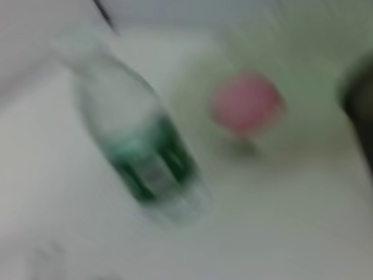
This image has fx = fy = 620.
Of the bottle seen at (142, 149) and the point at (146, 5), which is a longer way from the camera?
the point at (146, 5)

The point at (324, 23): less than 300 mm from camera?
no

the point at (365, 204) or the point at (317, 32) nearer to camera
the point at (365, 204)

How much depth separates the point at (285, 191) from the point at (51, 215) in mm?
125 mm

